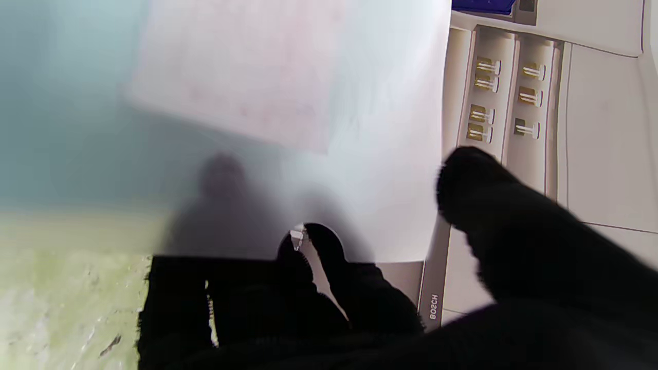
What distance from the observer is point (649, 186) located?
60.3 cm

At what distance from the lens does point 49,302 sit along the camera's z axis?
0.446 ft

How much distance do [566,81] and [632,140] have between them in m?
0.203

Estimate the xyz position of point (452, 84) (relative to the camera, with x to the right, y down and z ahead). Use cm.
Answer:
(31.6, -25.4, 70.6)

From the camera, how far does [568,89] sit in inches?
27.89

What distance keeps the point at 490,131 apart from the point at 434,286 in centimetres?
38.8

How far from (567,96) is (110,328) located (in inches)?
37.89

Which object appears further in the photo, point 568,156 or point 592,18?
point 592,18

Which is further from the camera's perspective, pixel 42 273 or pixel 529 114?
pixel 529 114

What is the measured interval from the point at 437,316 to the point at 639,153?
612 mm

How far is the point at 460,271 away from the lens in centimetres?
55.3

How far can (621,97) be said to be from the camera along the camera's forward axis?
2.265 feet

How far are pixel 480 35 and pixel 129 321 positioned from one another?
93.4 cm

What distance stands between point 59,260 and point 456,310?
0.582 meters

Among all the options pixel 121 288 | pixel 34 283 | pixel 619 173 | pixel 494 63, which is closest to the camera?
pixel 34 283

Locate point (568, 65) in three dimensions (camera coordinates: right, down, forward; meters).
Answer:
(0.635, -0.316, 0.730)

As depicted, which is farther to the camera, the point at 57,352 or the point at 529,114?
the point at 529,114

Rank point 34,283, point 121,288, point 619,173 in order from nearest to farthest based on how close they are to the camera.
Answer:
point 34,283 < point 121,288 < point 619,173

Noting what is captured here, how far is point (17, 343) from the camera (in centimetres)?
12.4

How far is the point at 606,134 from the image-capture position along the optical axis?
65.6 centimetres

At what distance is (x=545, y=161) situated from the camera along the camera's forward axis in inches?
25.14

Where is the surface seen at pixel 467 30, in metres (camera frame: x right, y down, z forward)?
(0.380, -0.421, 0.759)

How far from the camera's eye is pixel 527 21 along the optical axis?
76.3 centimetres
